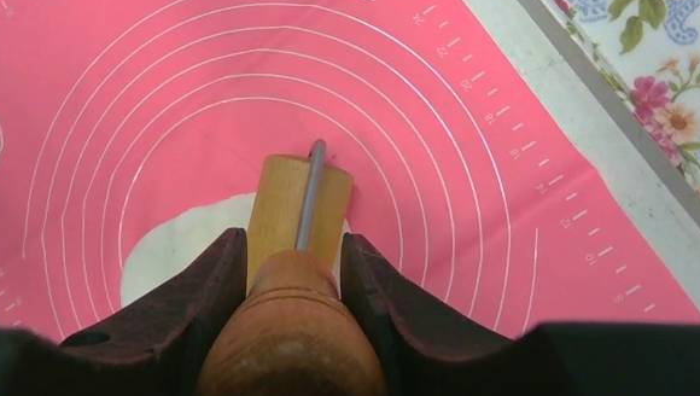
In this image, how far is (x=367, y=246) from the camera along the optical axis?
0.13m

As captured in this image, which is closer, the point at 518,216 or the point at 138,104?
the point at 518,216

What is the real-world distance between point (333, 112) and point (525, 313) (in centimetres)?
12.6

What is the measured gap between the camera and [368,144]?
250 mm

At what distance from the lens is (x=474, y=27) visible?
0.798 ft

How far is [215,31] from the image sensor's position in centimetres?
26.1

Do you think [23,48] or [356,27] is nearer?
[356,27]

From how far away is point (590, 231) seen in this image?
9.36 inches

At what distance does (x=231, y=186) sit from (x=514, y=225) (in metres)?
0.14

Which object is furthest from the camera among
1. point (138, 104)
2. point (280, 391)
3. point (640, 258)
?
point (138, 104)

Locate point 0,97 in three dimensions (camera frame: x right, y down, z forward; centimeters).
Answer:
(-19.9, -5.7, 27.9)

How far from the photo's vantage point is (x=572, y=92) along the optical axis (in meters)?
0.24

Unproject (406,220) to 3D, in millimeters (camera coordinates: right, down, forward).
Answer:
(26, 10, 248)

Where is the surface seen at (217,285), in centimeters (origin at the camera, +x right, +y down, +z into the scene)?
(-2.5, 1.7, 9.9)

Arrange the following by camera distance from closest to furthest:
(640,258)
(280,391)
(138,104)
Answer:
(280,391), (640,258), (138,104)

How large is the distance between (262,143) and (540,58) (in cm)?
13.4

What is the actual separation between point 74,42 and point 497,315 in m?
0.26

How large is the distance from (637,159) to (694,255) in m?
0.05

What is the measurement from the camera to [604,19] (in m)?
0.23

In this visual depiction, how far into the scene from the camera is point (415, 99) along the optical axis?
0.812 ft

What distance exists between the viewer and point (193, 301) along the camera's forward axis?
0.296 ft

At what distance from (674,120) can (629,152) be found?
0.070ft

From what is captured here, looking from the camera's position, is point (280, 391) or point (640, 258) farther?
point (640, 258)
